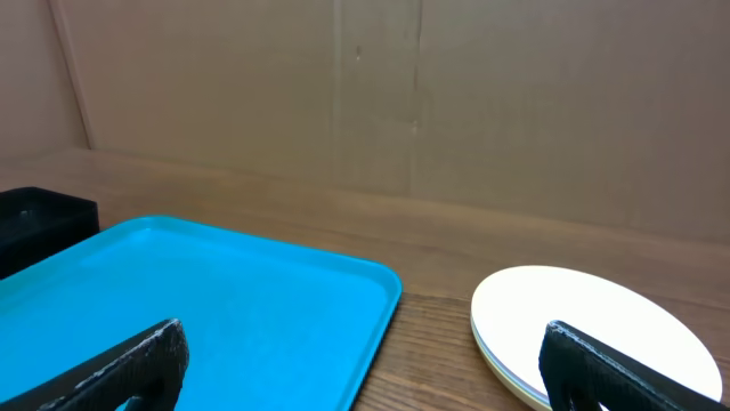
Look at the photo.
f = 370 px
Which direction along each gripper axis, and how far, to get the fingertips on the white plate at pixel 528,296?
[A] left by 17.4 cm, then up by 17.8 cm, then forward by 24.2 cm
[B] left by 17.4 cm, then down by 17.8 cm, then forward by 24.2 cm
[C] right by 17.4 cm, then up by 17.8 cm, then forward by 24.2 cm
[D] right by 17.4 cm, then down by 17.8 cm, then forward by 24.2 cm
D
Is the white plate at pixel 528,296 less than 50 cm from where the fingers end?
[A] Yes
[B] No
A
